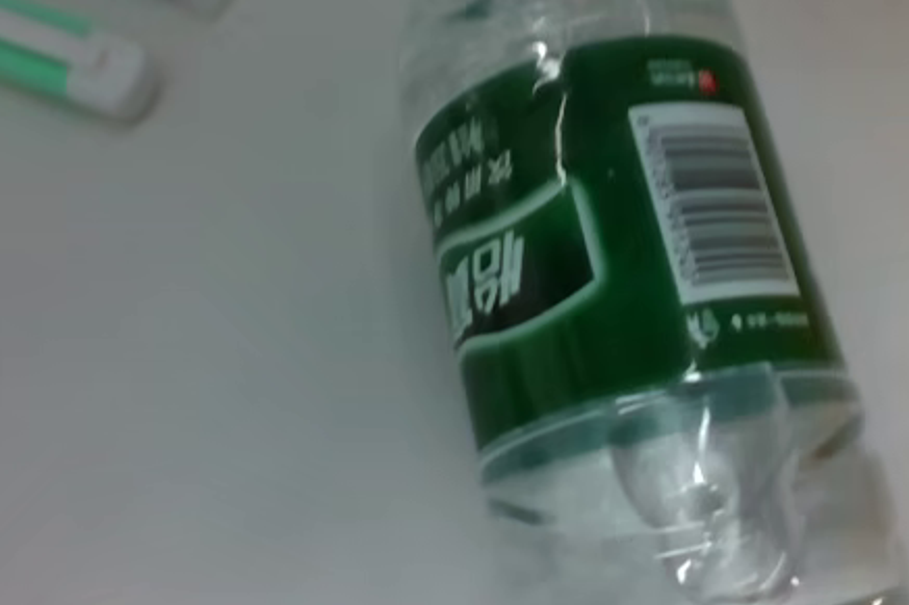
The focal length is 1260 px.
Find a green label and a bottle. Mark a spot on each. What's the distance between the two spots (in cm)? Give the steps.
Green label: pixel (620, 246), depth ≈ 17.7 cm
Bottle: pixel (689, 506), depth ≈ 17.0 cm
Gap across the image ≈ 3.6 cm
Depth gap = 17.7 − 17.0 = 0.7 cm
Total distance = √(gap across the image² + depth gap²) = √(3.6² + 0.7²) = 3.7 cm
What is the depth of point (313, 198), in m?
0.249
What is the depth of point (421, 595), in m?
0.223
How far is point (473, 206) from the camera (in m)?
0.191
